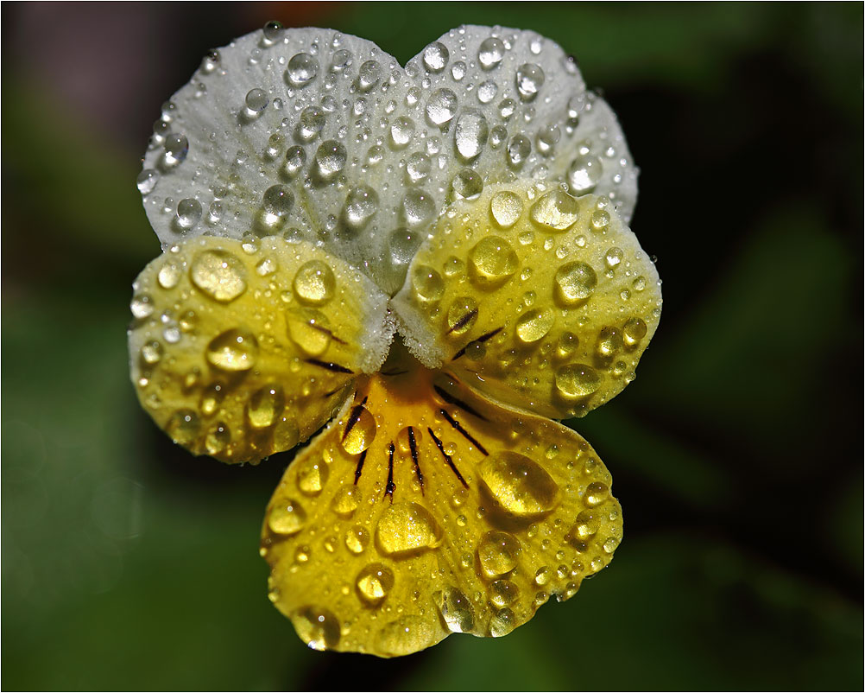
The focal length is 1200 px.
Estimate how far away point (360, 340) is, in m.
0.05
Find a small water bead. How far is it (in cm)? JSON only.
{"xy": [519, 484], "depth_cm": 4.8}
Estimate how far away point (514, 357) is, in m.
0.05
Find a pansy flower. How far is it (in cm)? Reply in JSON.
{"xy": [397, 317], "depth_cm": 4.8}
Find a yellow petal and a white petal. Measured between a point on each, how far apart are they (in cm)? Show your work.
Yellow petal: pixel (432, 516), depth ≈ 4.8 cm
White petal: pixel (299, 148), depth ≈ 4.8 cm
Offset across the image ≈ 1.6 cm
Depth offset = 4.8 - 4.8 = 0.0 cm
Total distance = √(offset across the image² + depth offset²) = √(1.6² + 0.0²) = 1.6 cm
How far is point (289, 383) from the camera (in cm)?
4.6
